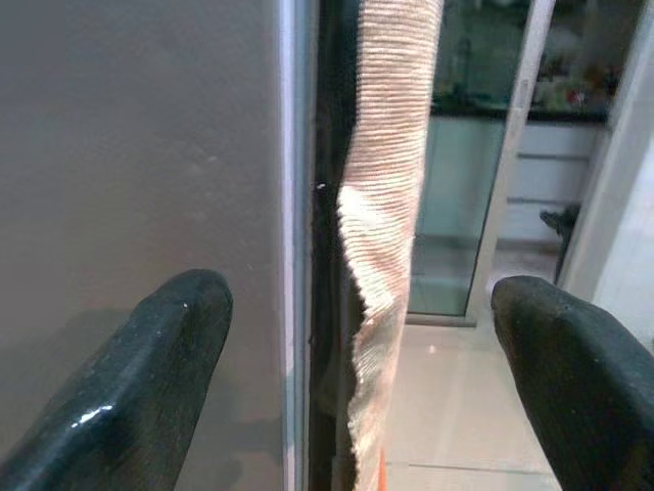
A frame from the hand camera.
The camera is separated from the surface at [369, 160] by 5.0 inches.
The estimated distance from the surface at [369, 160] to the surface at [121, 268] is 3.8 inches.
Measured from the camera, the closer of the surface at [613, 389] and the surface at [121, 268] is the surface at [613, 389].
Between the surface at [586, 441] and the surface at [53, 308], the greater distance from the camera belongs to the surface at [53, 308].
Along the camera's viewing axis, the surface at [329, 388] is 6.6 inches out.
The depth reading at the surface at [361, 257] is 5.4 inches.
